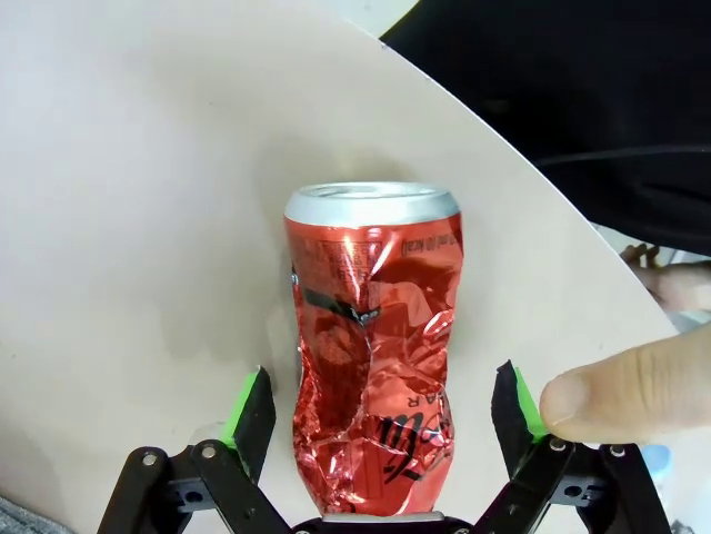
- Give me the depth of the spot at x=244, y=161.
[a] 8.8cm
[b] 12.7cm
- b
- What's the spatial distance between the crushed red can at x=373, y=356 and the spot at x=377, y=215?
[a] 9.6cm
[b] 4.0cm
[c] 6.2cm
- b
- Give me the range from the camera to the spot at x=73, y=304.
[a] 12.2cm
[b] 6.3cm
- a
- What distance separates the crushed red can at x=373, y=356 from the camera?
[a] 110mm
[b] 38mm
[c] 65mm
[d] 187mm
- a
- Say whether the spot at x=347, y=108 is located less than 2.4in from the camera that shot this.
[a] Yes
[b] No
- b
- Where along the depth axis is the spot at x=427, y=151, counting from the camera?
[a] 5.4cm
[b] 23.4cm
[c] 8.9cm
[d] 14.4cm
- d
